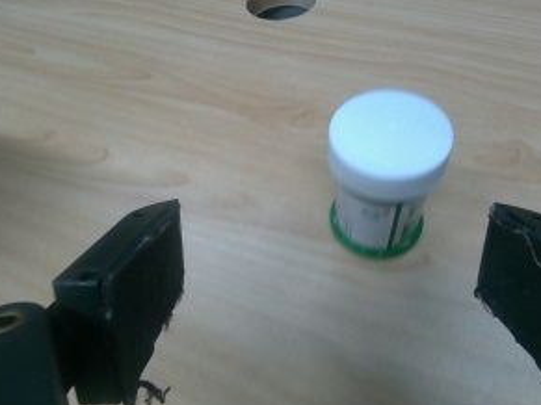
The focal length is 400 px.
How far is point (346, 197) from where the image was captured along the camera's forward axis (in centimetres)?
14.4

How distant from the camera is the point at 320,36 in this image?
25.8 cm

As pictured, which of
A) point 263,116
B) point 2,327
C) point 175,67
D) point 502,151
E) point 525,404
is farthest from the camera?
point 175,67

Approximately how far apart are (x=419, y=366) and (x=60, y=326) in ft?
0.387

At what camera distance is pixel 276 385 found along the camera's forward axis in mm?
140

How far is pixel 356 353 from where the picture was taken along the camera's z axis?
0.468 feet

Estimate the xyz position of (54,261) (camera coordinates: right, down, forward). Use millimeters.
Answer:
(-95, 26, 182)

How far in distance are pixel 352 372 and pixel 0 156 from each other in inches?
8.37

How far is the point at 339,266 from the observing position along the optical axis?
0.163 metres

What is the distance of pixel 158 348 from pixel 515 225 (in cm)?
12.8

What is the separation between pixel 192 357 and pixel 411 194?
9.8 centimetres

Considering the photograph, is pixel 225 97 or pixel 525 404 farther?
pixel 225 97

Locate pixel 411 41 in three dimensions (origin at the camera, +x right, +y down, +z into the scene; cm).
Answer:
(8.7, -9.9, 24.4)

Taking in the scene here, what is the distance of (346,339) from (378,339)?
0.011 m

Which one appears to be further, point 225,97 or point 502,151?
point 225,97

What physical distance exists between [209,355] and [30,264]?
0.308ft

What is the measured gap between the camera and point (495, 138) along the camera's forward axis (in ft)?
0.631

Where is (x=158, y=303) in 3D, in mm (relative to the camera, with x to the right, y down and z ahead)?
(-23, 21, 85)

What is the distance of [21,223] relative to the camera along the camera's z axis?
0.196 m

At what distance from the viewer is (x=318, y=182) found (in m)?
0.189

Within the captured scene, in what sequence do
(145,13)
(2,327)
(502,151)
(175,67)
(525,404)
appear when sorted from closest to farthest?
(2,327) → (525,404) → (502,151) → (175,67) → (145,13)

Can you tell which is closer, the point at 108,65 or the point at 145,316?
the point at 145,316

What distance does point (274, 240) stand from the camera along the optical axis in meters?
0.174
